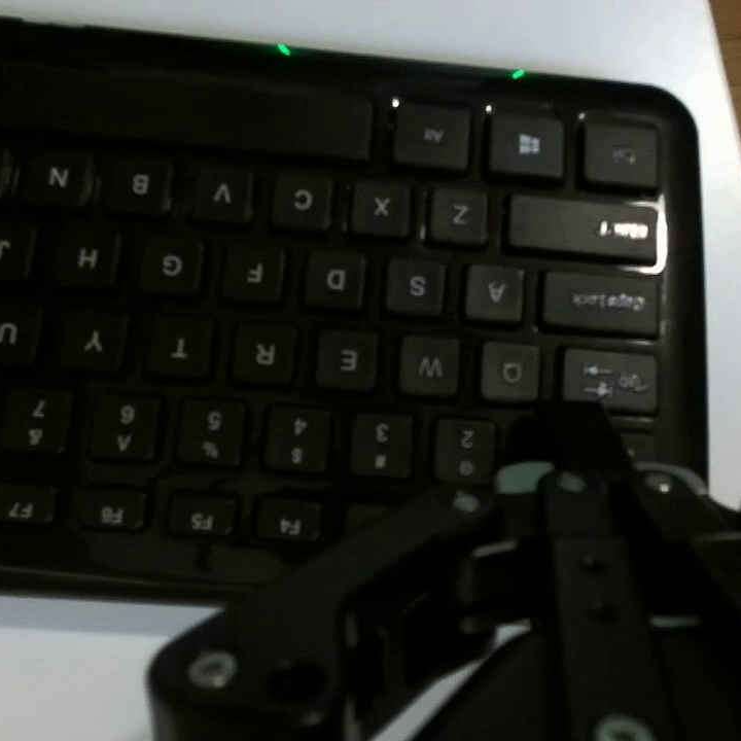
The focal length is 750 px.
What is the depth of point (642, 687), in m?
0.074
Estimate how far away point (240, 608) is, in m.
0.096
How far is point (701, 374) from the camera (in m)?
0.182
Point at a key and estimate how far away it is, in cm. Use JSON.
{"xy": [36, 410], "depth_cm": 16.6}
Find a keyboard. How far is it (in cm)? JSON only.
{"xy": [191, 279], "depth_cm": 17.4}
